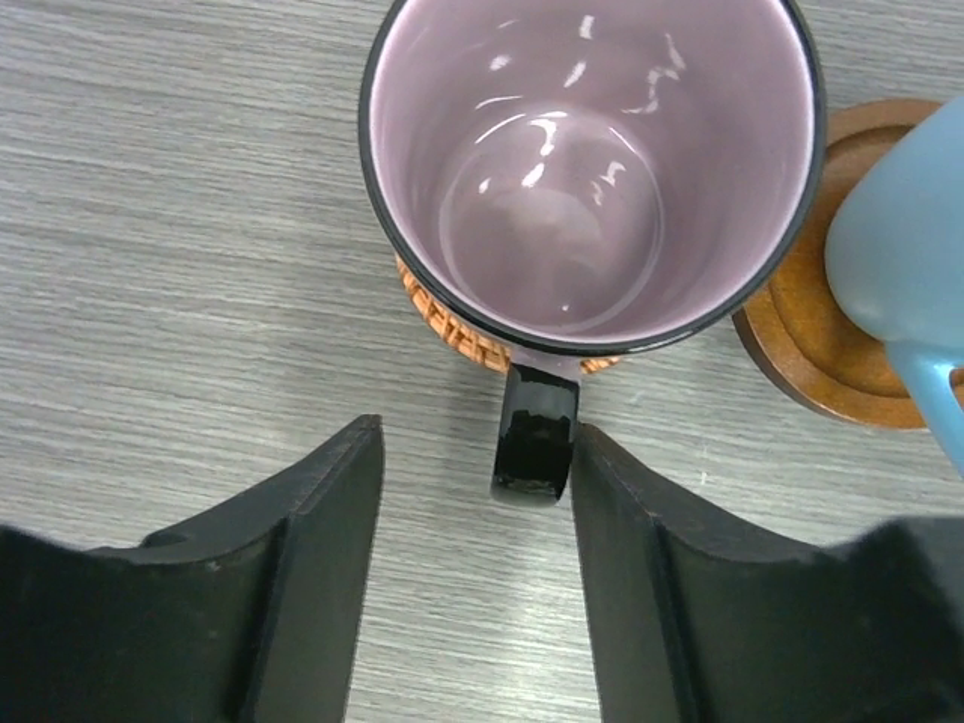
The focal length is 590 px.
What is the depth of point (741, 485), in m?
0.202
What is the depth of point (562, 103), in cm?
18.5
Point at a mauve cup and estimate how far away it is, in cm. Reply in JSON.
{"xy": [591, 169], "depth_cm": 19.7}
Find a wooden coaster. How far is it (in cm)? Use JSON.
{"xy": [794, 330], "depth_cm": 19.3}
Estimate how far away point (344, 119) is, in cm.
20.4
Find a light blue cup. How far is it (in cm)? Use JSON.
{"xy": [895, 241], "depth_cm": 15.2}
